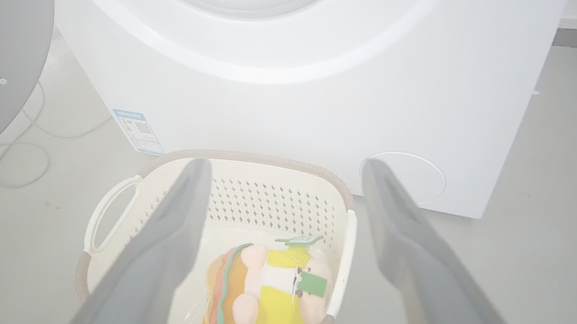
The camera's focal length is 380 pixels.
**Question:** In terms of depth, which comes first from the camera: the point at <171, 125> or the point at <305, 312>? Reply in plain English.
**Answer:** That's the point at <305, 312>.

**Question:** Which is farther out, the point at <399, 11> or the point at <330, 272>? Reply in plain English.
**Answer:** I'd go with the point at <330, 272>.

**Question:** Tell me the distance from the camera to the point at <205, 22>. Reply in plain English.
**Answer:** It's 45.1 cm away.

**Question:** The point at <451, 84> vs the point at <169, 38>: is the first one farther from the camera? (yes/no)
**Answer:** No.

